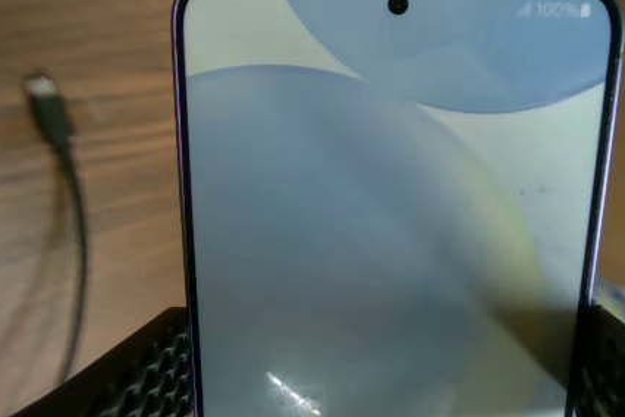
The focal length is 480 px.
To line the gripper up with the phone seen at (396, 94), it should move 0.01m to the right and 0.05m up.
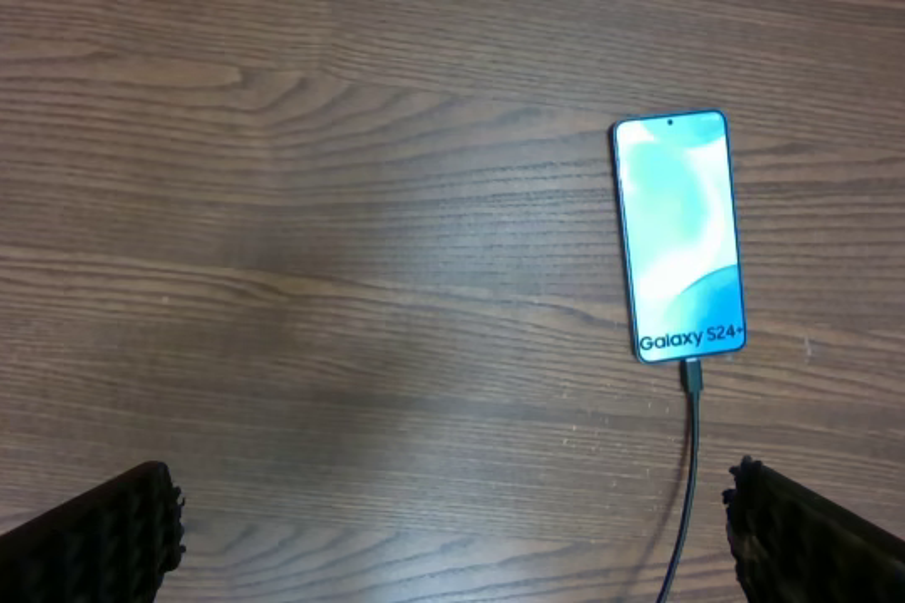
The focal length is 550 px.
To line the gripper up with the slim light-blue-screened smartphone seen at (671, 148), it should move 0.15m to the right and 0.01m up.
